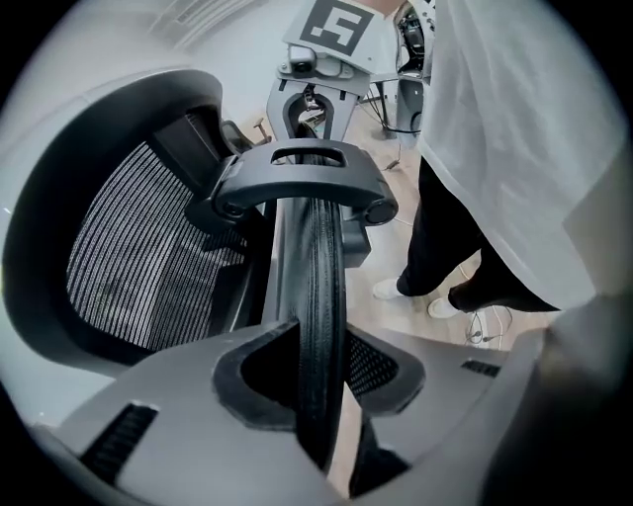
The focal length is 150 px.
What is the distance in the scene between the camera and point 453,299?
1.916 ft

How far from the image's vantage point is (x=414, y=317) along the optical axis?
688mm

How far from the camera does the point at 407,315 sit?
0.707 meters

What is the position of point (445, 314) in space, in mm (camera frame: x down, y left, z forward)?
(337, -672, 606)

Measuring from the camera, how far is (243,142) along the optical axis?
1336 millimetres

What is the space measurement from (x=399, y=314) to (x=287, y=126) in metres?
0.910

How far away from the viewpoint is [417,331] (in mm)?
647

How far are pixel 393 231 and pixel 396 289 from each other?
0.393 metres

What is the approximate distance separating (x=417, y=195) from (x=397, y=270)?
633mm

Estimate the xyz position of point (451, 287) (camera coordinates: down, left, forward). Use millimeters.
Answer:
(209, -769, 674)

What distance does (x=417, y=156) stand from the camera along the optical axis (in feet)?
3.731

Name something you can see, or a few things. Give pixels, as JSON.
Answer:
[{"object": "headrest bracket", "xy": [301, 183]}]

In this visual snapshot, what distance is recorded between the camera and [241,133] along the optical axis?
4.158 ft

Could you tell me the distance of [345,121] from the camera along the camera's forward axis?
138 millimetres

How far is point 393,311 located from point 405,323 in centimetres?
9.2
